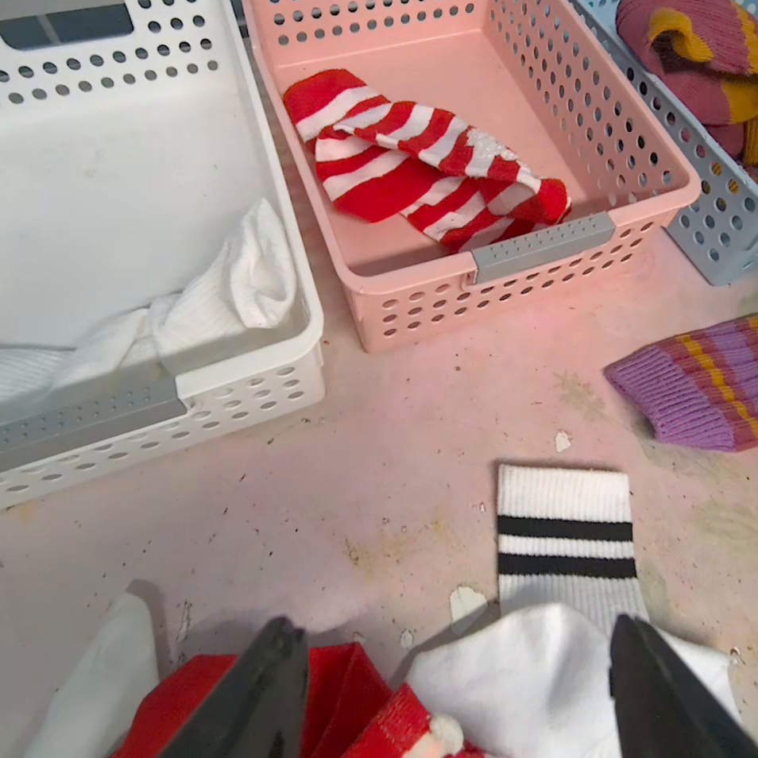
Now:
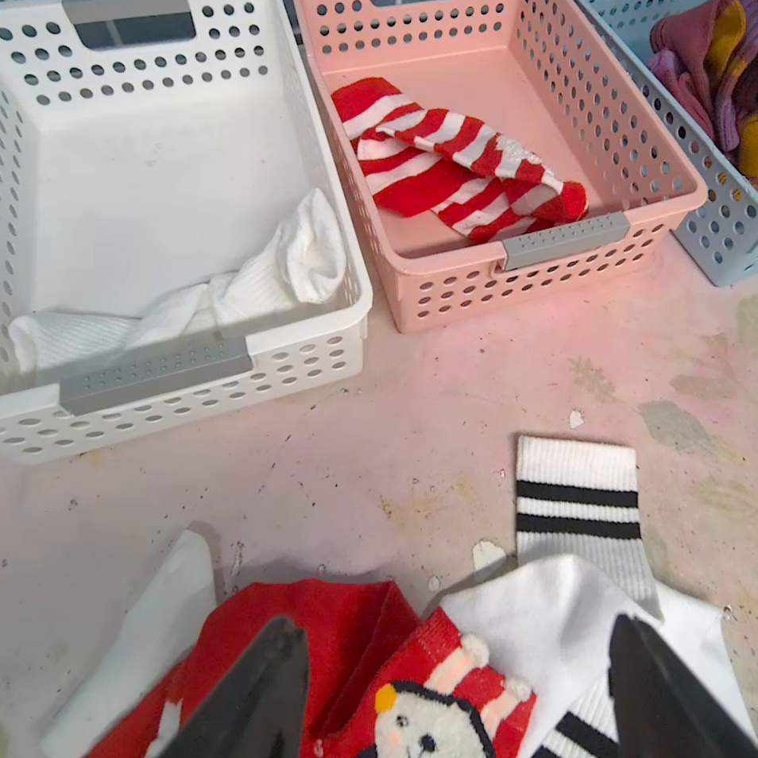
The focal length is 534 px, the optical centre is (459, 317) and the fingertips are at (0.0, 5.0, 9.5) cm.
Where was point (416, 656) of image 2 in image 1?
[378, 746]
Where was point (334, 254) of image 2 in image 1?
[282, 273]
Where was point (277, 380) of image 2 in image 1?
[225, 416]
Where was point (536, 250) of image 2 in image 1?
[510, 260]
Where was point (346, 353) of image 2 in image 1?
[302, 383]
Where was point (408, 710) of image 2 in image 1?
out of view
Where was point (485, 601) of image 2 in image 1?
[464, 660]
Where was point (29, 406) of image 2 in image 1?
out of view
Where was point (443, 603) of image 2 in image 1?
[417, 663]
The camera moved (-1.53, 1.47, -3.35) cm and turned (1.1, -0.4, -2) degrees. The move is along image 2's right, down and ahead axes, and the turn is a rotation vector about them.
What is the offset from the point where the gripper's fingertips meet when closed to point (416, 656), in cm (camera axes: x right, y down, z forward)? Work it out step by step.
Same point in image 1: (378, 746)
Lens distortion: small
With the camera's turn undone = (378, 746) rotated by (-1.1, 0.4, 2) degrees = (365, 760)
Parallax in y = 760 - 656 = 104 px
Pixels from centre = 760 - 317 = 443 px
Depth = (focal length × move down - pixels from centre × move ahead) / parallax = (534 × 1.47 - 443 × (-3.35)) / 104 = (784.98 - (-1484.05)) / 104 = 2269.03 / 104 = 21.8 cm
Right of the camera ≈ -1.7 cm
Down from the camera ≈ 12.9 cm
From the fingertips = (right, down, depth) - fingertips = (-1.7, 12.9, 21.8) - (0.0, 5.0, 9.5) = (-1.7, 7.9, 12.3) cm
Between the fingers? no
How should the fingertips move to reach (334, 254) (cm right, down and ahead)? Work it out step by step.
Same point in image 1: (282, 273)
Lens distortion: small
With the camera's turn undone = (282, 273) rotated by (-1.1, 0.4, 2) degrees = (288, 277)
Parallax in x = 288 - 334 = -46 px
Pixels from centre = 288 - 459 = -171 px
Depth = (focal length × move right - pixels from centre × move ahead) / parallax = (534 × (-1.53) - (-171) × (-3.35)) / (-46) = (-817.02 - 572.85) / (-46) = -1389.87 / (-46) = 30.2 cm
Right of the camera ≈ -7.0 cm
Down from the camera ≈ -3.3 cm
From the fingertips = (right, down, depth) - fingertips = (-7.0, -3.3, 30.2) - (0.0, 5.0, 9.5) = (-7.0, -8.3, 20.7) cm
Between the fingers? no
